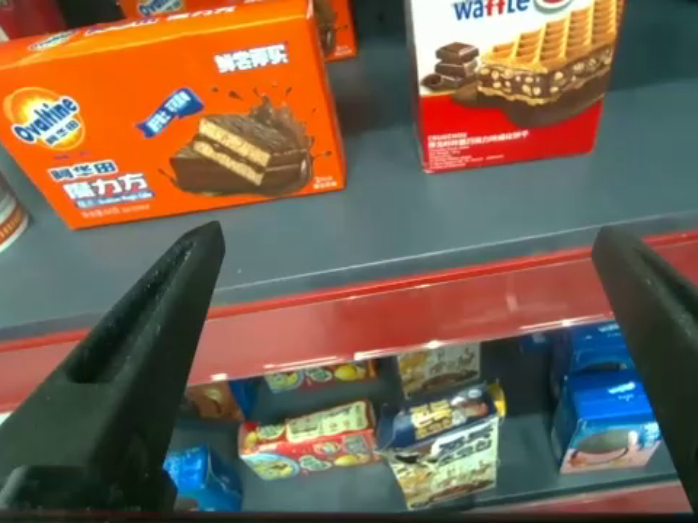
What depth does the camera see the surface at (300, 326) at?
~22.7 cm

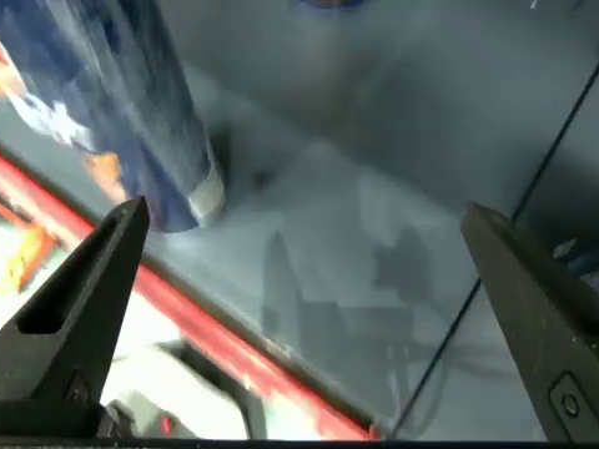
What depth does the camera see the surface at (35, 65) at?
~10.0 cm

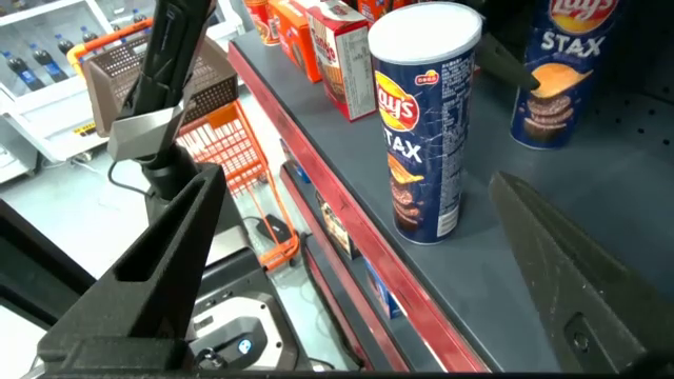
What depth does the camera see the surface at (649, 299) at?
~7.0 cm

